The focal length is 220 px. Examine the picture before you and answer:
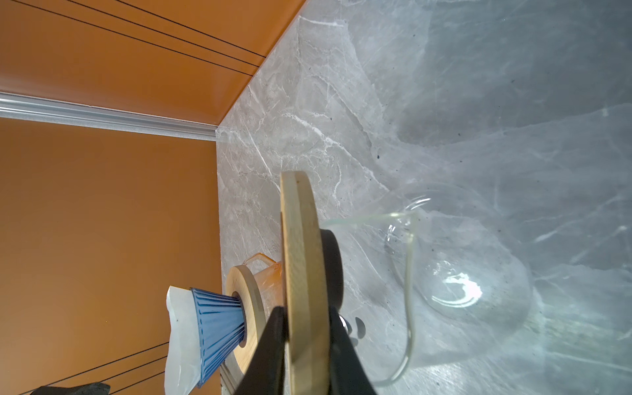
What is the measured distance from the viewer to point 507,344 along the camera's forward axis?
0.15 meters

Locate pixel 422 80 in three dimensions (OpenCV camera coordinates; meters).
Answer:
(0.098, -0.089, 0.191)

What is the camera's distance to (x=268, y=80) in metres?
0.43

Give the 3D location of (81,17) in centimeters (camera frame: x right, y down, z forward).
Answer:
(-36.9, -26.5, 36.0)

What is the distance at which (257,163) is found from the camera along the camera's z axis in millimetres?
473

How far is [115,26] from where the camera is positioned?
0.38 metres

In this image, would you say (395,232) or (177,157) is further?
(177,157)

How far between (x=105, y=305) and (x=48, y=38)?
58.8 centimetres

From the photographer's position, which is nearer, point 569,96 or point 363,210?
point 569,96

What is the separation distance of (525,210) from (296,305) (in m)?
0.16

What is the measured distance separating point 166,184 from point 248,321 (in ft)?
2.01

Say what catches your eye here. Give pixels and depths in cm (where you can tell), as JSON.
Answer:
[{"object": "blue dripper", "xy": [219, 328], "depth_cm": 23.6}, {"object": "clear glass pot", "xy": [461, 274]}]

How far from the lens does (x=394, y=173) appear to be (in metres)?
0.21

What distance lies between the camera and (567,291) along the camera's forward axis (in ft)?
0.41

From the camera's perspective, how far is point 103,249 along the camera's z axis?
23.81 inches

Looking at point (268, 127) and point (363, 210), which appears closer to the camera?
point (363, 210)

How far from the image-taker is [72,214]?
57.9cm

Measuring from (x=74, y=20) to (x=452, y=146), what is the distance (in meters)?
0.58
